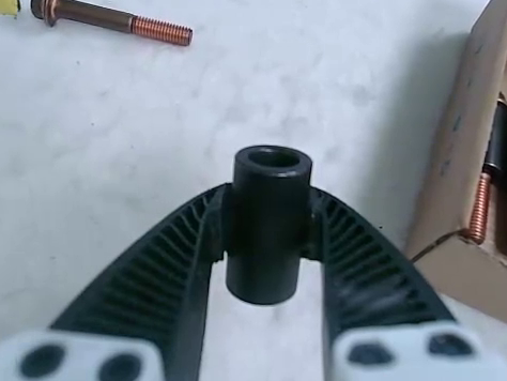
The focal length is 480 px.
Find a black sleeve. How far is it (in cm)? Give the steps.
Pixel: (270, 230)
Edges: (271, 146), (271, 305)
Apparent size = 305 - 146 = 159 px
Real size ≈ 4.4 cm
Distance = focal length × real size / apparent size = 480 × 4.4 / 159 = 13.3 cm
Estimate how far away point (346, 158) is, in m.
0.216
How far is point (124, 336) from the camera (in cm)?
8.0
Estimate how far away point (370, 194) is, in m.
0.208
